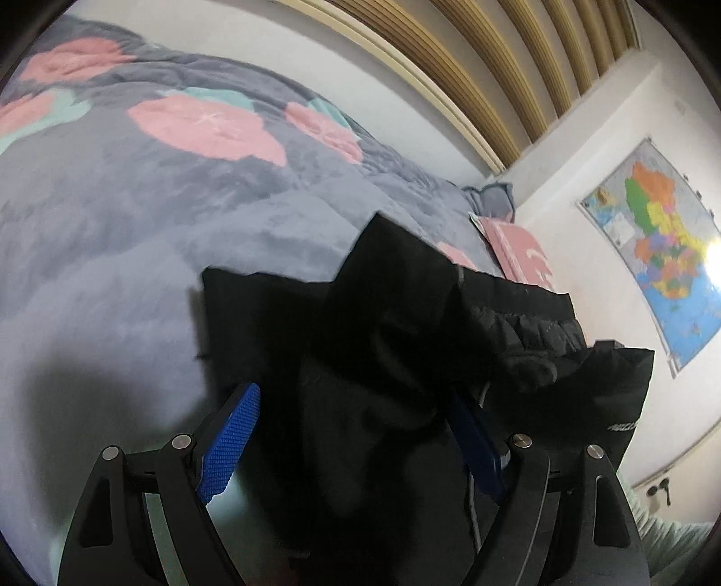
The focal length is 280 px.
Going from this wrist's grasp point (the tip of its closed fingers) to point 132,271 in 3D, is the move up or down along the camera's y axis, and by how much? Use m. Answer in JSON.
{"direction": "up", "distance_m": 0.057}

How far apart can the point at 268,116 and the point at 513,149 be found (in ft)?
3.284

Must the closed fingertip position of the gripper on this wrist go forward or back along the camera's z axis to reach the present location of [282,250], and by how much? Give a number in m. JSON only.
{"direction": "forward", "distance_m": 0.103}

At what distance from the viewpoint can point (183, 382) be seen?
121mm

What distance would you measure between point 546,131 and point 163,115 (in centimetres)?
134.9

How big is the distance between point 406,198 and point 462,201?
0.454 meters

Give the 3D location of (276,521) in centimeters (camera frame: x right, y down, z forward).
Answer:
(-3.6, 10.0, 9.9)

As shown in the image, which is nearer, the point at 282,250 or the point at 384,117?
the point at 282,250

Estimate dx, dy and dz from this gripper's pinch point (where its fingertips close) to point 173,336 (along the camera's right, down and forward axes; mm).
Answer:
(-99, -19, 0)

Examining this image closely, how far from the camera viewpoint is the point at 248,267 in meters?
0.199

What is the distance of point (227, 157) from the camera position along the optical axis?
0.816 feet

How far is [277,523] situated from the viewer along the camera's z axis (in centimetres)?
9.9

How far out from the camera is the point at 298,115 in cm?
47.9

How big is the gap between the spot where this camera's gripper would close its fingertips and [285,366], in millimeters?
34

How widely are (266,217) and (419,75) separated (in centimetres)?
69.4

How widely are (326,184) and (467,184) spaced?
2.961 ft

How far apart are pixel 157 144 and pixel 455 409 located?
0.318m

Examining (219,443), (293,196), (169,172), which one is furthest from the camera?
(293,196)

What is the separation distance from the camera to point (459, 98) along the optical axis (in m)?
0.649

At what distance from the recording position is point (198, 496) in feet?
0.159

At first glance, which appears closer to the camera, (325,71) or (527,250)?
(325,71)

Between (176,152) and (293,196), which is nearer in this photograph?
(176,152)

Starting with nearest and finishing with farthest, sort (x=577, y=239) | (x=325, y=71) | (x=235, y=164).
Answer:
(x=235, y=164) < (x=325, y=71) < (x=577, y=239)

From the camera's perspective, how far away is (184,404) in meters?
0.114

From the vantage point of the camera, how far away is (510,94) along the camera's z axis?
64.7 centimetres

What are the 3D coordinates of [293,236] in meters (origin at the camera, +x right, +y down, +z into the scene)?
(-0.057, -0.067, 0.254)

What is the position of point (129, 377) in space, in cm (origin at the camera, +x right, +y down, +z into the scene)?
(-10.9, 3.4, 10.0)
